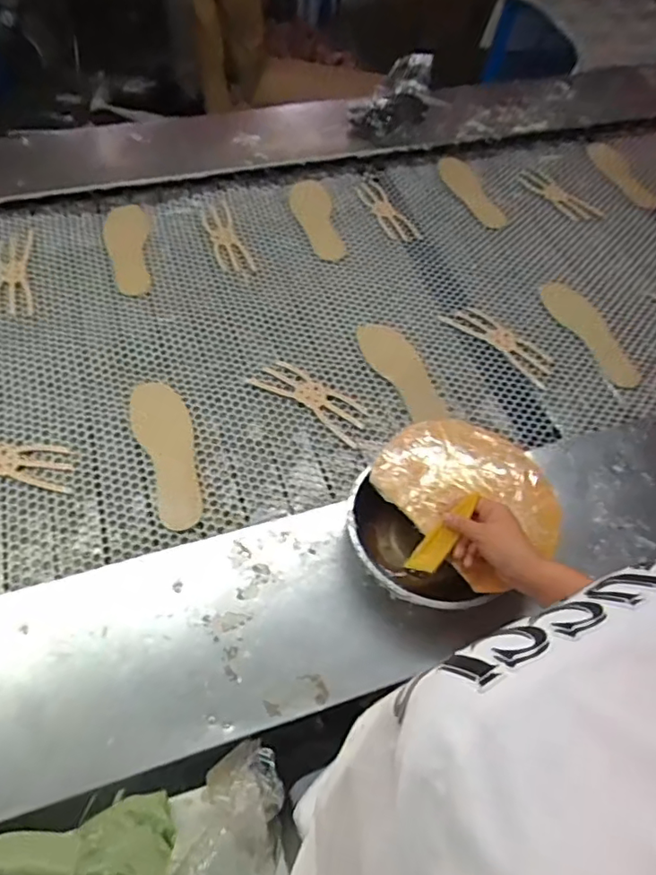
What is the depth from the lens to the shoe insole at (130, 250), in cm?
108.3
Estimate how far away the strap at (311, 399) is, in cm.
90.5
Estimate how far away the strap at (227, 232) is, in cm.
111.7
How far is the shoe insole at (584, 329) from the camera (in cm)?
100.0
